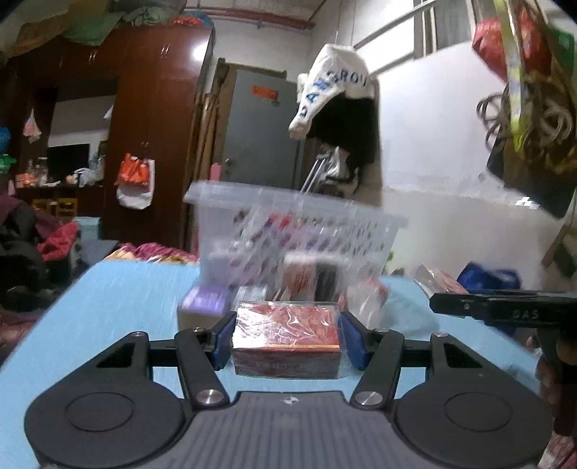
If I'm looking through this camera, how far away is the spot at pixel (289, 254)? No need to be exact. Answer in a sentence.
The picture puts the spot at pixel (289, 254) at a depth of 1ft.
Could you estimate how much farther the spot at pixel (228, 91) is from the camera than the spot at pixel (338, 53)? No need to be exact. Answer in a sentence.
The additional distance from the camera to the spot at pixel (228, 91), beyond the spot at pixel (338, 53), is 4ft.
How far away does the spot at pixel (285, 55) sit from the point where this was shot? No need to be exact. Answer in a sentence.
The depth at the spot at pixel (285, 55) is 8ft.
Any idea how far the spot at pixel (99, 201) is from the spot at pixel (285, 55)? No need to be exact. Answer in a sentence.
The distance from the spot at pixel (99, 201) to the spot at pixel (285, 55) is 8ft.
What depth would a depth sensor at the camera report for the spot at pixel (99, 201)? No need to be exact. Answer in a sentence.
From where the picture was taken, the spot at pixel (99, 201) is about 7ft away.
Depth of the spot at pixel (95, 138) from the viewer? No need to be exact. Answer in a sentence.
The estimated depth of the spot at pixel (95, 138) from the camera is 7ft.
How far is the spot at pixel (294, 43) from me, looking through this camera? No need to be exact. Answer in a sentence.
The distance between the lens and the spot at pixel (294, 43) is 8ft.
